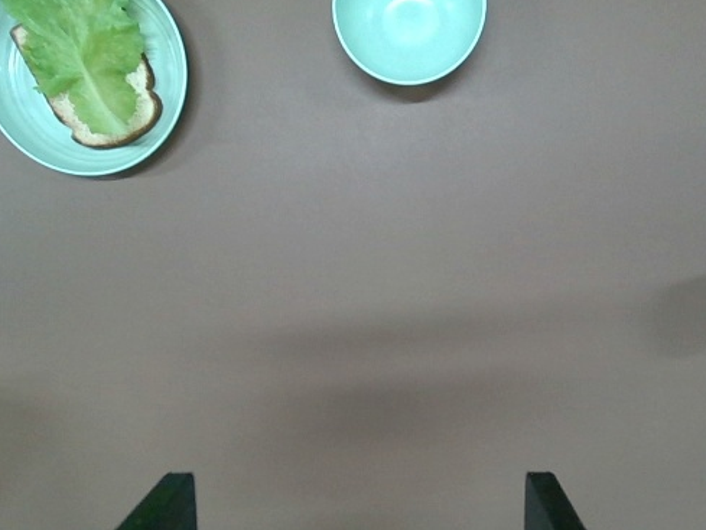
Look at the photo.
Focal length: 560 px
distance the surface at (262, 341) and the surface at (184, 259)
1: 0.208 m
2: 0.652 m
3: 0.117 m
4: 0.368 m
3

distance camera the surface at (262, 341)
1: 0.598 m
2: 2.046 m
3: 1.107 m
1

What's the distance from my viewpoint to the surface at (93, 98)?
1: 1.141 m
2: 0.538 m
2

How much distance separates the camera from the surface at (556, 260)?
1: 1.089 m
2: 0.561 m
2

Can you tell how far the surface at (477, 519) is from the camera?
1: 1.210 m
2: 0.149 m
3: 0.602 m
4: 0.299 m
3

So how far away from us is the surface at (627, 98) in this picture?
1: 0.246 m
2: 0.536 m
2

